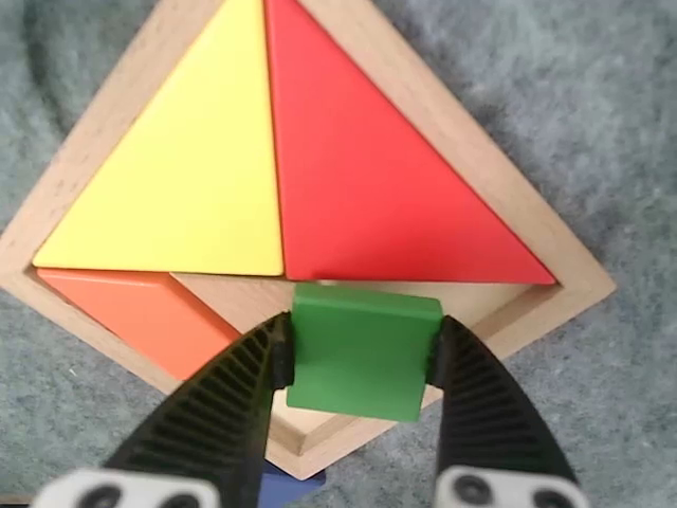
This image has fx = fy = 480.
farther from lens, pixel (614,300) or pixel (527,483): Pixel (614,300).
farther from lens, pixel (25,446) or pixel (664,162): Pixel (25,446).
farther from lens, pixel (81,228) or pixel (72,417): Pixel (72,417).
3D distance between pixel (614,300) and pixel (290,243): 10cm.
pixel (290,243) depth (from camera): 13cm.
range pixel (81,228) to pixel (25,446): 12cm.
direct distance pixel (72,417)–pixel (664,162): 21cm.
